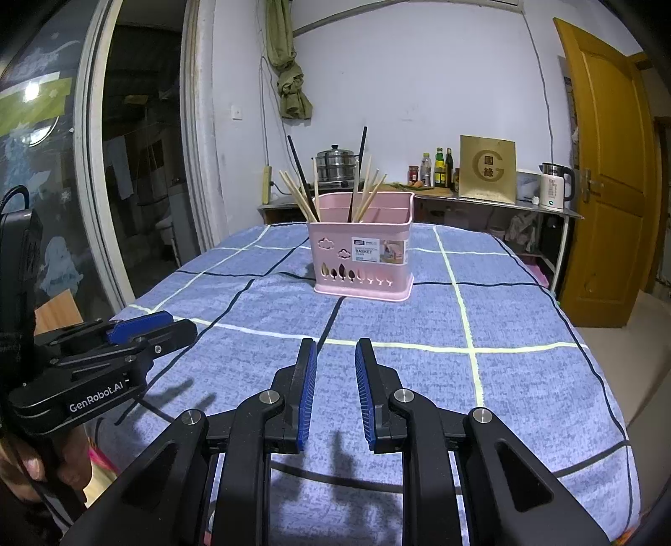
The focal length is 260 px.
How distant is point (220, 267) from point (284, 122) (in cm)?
153.8

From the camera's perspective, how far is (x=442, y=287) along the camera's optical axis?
371 mm

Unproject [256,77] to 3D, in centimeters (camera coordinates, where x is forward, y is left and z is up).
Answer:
(117.5, 48.1, 126.9)

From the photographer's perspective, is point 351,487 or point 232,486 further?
point 351,487

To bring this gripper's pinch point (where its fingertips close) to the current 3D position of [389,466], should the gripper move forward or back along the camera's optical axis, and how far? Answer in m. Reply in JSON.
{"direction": "forward", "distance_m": 0.020}

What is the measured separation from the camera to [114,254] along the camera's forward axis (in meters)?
0.77

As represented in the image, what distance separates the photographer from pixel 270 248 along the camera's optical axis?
23.97 inches

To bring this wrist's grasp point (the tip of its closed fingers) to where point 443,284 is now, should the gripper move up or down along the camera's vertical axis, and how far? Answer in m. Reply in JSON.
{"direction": "up", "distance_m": 0.033}

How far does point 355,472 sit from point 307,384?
0.383 ft

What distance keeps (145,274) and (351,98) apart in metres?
2.81

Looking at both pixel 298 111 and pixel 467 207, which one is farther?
pixel 298 111

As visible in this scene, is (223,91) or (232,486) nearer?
(232,486)

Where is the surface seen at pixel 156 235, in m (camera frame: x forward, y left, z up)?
(2.814, 2.370, 0.619)

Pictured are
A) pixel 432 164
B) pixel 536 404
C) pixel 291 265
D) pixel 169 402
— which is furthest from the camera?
pixel 432 164

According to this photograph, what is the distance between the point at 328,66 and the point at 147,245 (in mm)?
3185

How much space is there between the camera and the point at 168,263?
2.65m

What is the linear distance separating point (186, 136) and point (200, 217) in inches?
19.02

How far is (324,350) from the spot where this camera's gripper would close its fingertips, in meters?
0.15

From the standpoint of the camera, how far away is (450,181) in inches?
55.39

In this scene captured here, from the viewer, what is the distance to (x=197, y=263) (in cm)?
57.1

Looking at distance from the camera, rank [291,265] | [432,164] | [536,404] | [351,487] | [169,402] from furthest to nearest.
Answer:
1. [432,164]
2. [291,265]
3. [169,402]
4. [536,404]
5. [351,487]

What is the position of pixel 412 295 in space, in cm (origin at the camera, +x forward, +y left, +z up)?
(36.3, -11.3, -1.9)

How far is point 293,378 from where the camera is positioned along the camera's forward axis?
0.09 metres

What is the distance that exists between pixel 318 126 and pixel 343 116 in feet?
0.63

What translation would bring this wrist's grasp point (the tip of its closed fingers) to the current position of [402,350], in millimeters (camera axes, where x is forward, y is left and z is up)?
(132, -72, -36)

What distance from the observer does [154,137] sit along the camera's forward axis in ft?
7.07

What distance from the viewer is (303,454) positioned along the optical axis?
16.6 centimetres
